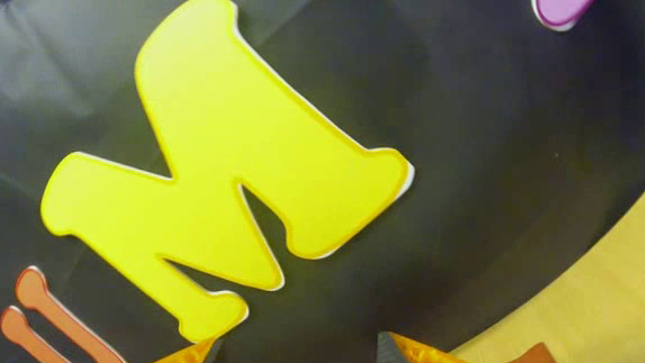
Q1. Does the spot at pixel (3, 76) lie beyond 60 centimeters of the camera? Write 1 for yes and 0 for no.
A1. 0

Q2. Compare the spot at pixel (506, 317) with the spot at pixel (282, 215): which one is closer to the camera?
A2. The spot at pixel (282, 215).

Q3. Say how far the spot at pixel (498, 135) is from the spot at pixel (241, 46). [cm]
A3. 27.7 centimeters.

Q4. Is the spot at pixel (554, 51) less than 10 centimeters out from the lens? Write 1 for yes and 0 for no.
A4. 0

Q5. What's the distance from my viewpoint to the spot at pixel (489, 123) (cm)?
A5. 34.0 centimeters.

